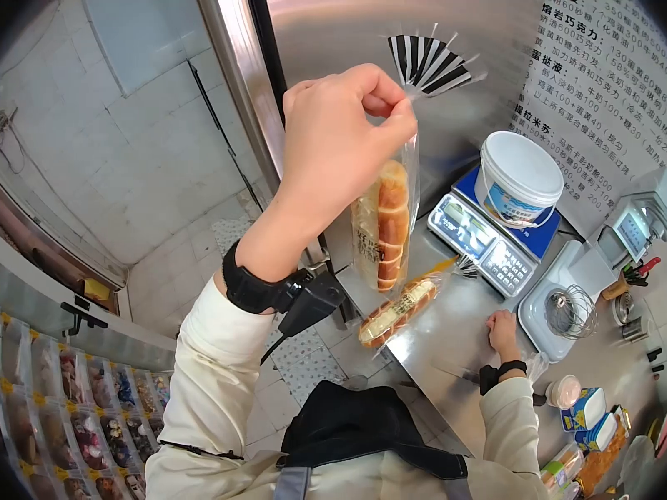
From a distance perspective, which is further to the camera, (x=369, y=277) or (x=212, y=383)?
(x=369, y=277)

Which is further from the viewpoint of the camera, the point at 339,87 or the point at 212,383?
the point at 212,383

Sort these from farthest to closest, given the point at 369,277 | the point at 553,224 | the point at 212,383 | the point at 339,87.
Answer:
the point at 553,224 > the point at 369,277 > the point at 212,383 > the point at 339,87

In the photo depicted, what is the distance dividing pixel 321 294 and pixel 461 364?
1.817 ft

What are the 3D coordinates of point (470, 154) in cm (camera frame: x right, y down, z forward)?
(41.9, -29.5, 66.4)

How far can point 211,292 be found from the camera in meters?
0.202

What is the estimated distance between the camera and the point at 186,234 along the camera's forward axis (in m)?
1.771

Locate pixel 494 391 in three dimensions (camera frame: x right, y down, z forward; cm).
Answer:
(29.7, 26.3, 35.2)

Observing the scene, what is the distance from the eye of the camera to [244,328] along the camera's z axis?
202 mm

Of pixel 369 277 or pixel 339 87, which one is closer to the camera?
pixel 339 87

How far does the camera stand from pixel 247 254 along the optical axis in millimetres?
179

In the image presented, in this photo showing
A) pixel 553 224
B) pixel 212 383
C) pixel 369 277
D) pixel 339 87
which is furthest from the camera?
pixel 553 224

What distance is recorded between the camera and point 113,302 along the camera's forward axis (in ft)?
4.814

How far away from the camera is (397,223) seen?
0.255 meters

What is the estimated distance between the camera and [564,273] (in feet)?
1.692

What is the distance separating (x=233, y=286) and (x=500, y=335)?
56.3cm

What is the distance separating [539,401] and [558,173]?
0.579 metres

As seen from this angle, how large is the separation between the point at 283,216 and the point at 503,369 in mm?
513

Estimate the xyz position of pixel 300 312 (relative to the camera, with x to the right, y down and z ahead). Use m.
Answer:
(-0.027, 0.051, 0.205)

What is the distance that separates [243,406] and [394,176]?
0.267m

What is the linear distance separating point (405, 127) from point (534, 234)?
62.2cm

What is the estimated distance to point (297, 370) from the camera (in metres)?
1.256

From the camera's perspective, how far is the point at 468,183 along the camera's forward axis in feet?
2.051
